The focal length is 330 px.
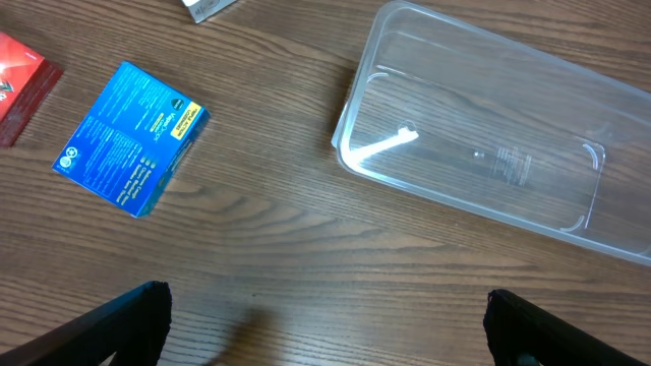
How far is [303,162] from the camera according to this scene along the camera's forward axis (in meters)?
0.327

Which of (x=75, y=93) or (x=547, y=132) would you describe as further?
(x=547, y=132)

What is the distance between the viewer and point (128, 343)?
0.255 feet

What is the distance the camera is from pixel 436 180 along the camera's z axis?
344 mm

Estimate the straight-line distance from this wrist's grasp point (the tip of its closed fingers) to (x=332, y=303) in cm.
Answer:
24.9

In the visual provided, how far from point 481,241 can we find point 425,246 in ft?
0.206

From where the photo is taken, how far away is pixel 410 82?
13.45 inches

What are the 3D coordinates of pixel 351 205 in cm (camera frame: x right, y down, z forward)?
(2.5, 2.2, 33.3)

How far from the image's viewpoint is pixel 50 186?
298mm

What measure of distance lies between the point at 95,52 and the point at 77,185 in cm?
12.5

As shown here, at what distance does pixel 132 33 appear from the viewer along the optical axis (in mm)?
308

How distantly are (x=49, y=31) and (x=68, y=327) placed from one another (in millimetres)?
353

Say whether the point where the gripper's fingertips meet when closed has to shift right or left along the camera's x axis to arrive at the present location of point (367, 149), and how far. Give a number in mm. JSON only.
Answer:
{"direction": "right", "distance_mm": 43}

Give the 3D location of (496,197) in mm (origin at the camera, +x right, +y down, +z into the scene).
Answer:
(183, 15, 352)

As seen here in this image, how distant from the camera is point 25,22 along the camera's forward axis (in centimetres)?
29.7

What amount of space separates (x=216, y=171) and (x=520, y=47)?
0.283 m

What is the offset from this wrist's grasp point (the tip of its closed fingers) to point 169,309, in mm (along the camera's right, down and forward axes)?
(-45, 3, 2)

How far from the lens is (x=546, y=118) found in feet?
1.184

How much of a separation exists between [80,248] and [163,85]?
16.8cm

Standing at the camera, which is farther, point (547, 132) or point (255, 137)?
point (547, 132)

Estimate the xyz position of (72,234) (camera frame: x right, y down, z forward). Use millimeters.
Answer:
(-233, 46, 300)

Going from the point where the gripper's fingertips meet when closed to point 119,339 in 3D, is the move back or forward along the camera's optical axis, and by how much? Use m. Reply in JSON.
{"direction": "back", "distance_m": 0.022}

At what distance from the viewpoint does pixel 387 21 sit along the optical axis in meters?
0.244

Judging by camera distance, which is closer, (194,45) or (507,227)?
(194,45)

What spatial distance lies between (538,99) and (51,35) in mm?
491
